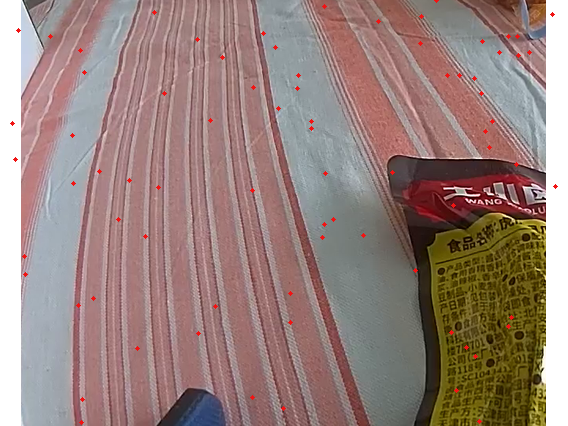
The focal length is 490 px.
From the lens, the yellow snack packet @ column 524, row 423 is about 8.0 cm away.
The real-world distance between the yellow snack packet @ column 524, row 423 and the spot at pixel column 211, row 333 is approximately 8.7 cm.
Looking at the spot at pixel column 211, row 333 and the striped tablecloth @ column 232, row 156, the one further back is the striped tablecloth @ column 232, row 156.
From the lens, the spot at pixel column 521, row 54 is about 19.2 cm away.
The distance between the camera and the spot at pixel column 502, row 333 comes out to 9.8 cm.
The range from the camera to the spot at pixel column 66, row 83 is 27.0 cm.
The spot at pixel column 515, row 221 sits 11.4 cm from the camera.
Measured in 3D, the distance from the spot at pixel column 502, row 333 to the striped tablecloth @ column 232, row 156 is 11.8 cm.
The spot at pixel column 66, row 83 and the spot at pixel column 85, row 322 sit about 17.9 cm from each other.
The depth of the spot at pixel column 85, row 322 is 14.9 cm.
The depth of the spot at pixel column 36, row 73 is 29.9 cm.
